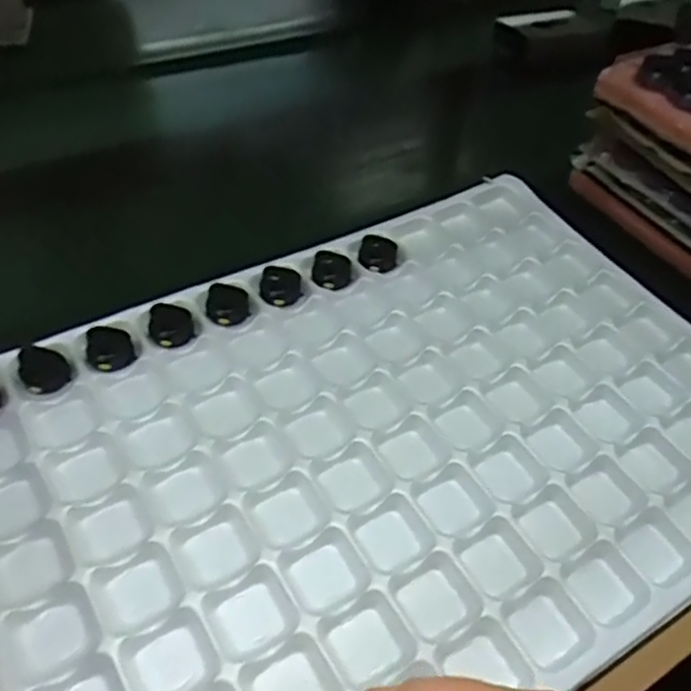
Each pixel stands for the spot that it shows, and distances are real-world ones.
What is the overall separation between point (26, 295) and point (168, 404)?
676 millimetres

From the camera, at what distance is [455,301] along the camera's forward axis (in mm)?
536

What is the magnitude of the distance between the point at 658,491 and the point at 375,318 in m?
0.224

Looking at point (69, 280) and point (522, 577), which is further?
point (69, 280)

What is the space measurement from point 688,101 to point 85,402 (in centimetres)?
48.1

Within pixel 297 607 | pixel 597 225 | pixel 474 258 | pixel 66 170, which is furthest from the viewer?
pixel 66 170

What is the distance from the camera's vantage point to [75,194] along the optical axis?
0.963 m

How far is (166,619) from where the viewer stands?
36.3 cm

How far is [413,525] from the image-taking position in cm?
41.3

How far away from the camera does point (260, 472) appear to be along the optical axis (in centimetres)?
43.1

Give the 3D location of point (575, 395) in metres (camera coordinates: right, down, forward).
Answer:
(0.162, 0.035, 0.495)

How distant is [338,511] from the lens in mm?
408

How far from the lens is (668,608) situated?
38.4cm

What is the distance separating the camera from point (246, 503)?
16.03 inches

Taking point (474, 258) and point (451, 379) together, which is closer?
point (451, 379)

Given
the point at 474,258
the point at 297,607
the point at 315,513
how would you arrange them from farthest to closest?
1. the point at 474,258
2. the point at 315,513
3. the point at 297,607

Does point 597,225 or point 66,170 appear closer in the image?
point 597,225

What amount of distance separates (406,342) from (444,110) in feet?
2.259

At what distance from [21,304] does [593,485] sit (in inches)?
34.12

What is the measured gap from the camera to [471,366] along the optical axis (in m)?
0.501

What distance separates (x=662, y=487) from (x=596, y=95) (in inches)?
13.78

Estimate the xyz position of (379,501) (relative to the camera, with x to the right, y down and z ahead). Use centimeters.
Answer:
(2.0, 9.2, 41.6)

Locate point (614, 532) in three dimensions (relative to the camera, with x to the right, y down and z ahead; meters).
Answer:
(0.159, 0.110, 0.416)
